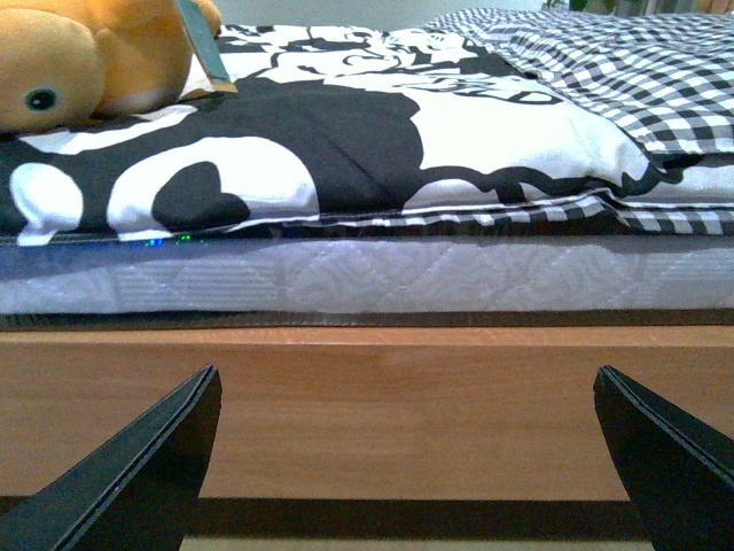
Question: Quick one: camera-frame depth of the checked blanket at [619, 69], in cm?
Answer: 45.5 centimetres

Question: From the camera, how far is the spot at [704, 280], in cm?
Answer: 29.1 centimetres

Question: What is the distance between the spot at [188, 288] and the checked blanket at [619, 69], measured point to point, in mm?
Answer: 459 millimetres

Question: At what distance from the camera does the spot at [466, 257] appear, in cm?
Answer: 27.8 centimetres

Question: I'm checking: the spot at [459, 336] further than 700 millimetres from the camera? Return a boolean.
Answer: false

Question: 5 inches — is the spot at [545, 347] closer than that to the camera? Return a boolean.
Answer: false

